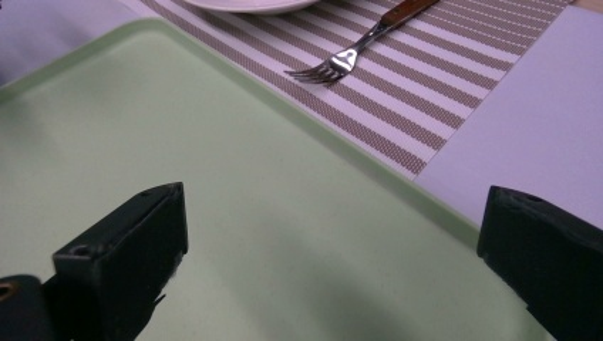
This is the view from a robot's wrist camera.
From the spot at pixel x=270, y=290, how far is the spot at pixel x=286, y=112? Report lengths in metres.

That's roughly 0.115 m.

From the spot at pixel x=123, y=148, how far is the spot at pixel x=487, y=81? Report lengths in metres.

That's roughly 0.262 m.

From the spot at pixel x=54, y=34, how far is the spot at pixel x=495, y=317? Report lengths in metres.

That's roughly 0.443 m.

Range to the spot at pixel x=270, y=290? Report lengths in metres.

Approximately 0.153 m.

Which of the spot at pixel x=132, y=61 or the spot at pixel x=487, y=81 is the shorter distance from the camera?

Pretty sure it's the spot at pixel x=487, y=81.

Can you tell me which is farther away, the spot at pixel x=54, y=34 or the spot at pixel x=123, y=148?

The spot at pixel x=54, y=34 is further away.

